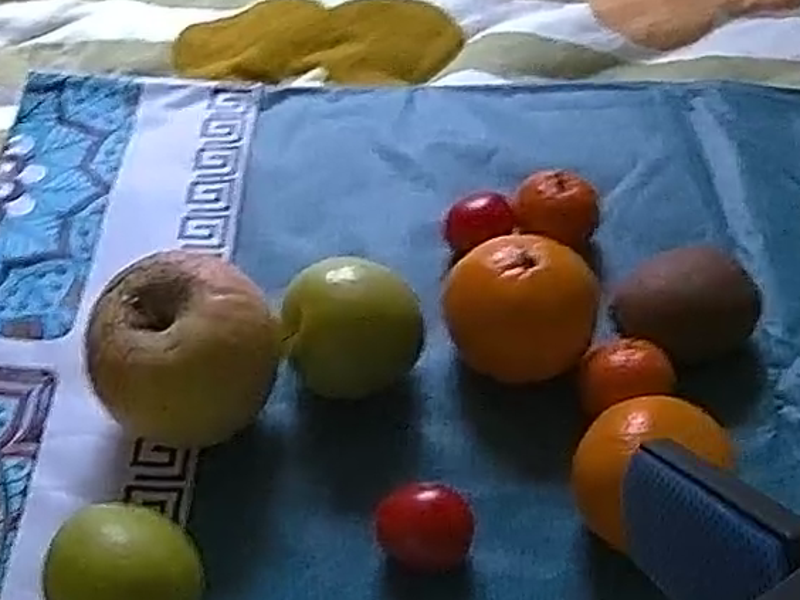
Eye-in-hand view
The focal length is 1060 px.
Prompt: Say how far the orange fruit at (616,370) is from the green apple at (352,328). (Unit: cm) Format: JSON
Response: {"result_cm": 10.0}

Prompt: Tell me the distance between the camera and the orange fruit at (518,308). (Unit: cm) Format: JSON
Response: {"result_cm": 38.8}

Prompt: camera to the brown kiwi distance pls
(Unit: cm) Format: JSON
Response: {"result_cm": 39.5}

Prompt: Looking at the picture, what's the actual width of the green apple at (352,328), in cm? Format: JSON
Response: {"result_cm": 5.3}

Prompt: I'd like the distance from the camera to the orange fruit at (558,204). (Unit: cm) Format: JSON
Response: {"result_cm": 45.1}

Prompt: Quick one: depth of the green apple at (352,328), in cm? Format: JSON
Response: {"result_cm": 38.8}

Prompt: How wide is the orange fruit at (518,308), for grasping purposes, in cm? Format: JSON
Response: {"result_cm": 5.9}

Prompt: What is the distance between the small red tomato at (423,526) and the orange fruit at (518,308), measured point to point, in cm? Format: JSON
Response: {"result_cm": 9.3}

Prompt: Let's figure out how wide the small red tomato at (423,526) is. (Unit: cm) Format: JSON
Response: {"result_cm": 3.4}

